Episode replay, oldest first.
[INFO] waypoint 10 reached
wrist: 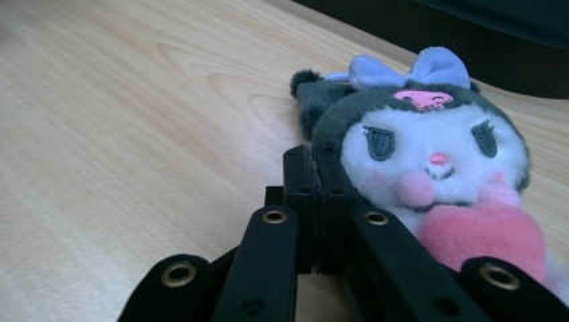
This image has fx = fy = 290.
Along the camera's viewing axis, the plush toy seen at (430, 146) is 4.1 in out.
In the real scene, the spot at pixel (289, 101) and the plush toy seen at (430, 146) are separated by 3.1 in, point to point.
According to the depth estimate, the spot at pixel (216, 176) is 5.2 in from the camera.
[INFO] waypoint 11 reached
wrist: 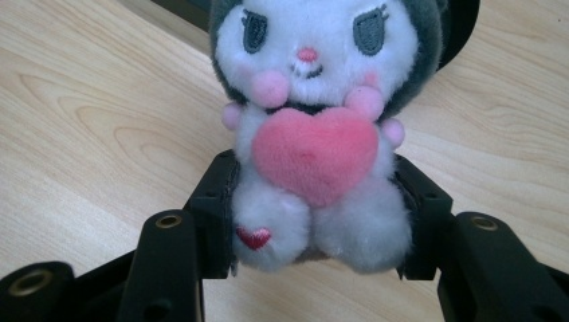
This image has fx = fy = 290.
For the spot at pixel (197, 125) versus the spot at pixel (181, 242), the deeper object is the spot at pixel (197, 125).
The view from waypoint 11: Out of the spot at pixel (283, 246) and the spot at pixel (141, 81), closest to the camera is the spot at pixel (283, 246).
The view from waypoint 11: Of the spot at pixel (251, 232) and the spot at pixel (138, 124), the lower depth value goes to the spot at pixel (251, 232).
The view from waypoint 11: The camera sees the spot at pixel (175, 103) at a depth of 7.9 in.
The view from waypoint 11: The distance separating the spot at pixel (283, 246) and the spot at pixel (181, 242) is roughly 1.0 in.
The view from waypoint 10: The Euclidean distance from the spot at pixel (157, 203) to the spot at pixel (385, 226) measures 3.8 in.
